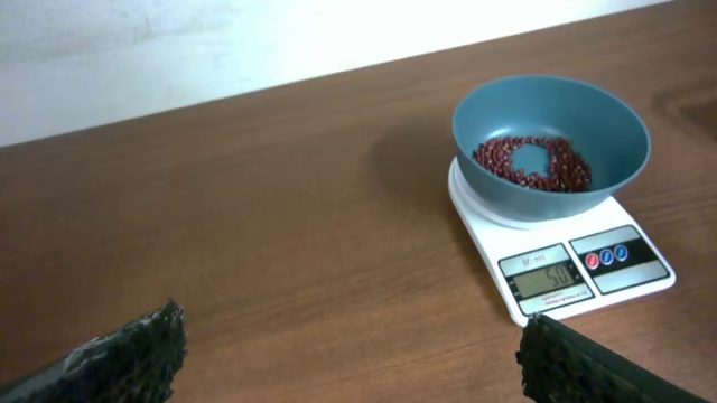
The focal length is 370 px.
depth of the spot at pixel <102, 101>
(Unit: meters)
0.569 m, roughly.

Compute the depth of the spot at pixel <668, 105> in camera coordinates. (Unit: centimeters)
Approximately 49.2 cm.

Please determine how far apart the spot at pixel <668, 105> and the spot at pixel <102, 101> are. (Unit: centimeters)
About 83.3 cm.

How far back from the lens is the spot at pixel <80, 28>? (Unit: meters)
It's about 0.491 m away.

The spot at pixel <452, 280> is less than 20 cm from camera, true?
no

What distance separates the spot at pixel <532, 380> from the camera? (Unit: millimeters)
Estimated at 95 mm.

